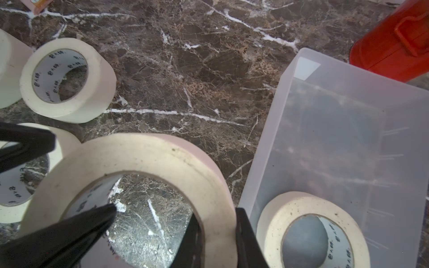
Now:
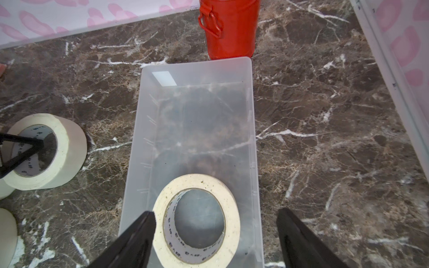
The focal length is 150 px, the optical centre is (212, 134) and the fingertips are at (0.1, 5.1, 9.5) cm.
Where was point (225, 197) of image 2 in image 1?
[360, 242]
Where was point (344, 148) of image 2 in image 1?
out of view
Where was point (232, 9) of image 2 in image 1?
out of view
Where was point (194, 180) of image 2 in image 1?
[327, 208]
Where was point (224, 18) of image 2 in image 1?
out of view
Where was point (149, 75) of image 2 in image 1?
[297, 59]
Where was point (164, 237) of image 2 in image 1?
[280, 255]
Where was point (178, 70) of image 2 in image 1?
[330, 67]
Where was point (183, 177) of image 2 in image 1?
[315, 199]
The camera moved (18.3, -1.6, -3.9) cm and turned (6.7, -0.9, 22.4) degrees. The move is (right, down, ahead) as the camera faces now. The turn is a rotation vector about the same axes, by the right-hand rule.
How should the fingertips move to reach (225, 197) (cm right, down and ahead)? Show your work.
Match in image 1: (360, 242)
Lens distortion: small
With the camera's turn undone = (360, 242) rotated by (-6.7, 0.9, -22.4) degrees = (412, 199)
Disparity in x = 412 − 225 = 187 px
Pixels from centre = 412 − 212 = 200 px
Depth = (focal length × move right − pixels from centre × move ahead) ÷ disparity = (150 × 18.3 − 200 × (-3.9)) ÷ 187 = (2745 − (-780)) ÷ 187 = 3525 ÷ 187 = 18.9 cm
Right of the camera ≈ 1.6 cm
Down from the camera ≈ 7.3 cm
From the fingertips = (right, down, depth) − fingertips = (1.6, 7.3, 18.9) − (0.1, 5.1, 9.5) = (1.5, 2.2, 9.4) cm
Between the fingers? no
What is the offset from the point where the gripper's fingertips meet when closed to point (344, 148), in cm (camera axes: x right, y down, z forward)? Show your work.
Match in image 1: out of view, so can't triangulate
Depth ≈ 22.7 cm
Right of the camera = (x − centre x) × depth ÷ focal length = (344 − 212) × 22.7 ÷ 150 = 20.0 cm
Down from the camera = (y − centre y) × depth ÷ focal length = (148 − 134) × 22.7 ÷ 150 = 2.1 cm
From the fingertips = (right, down, depth) − fingertips = (20.0, 2.1, 22.7) − (0.1, 5.1, 9.5) = (19.9, -3.0, 13.2) cm
Between the fingers? no
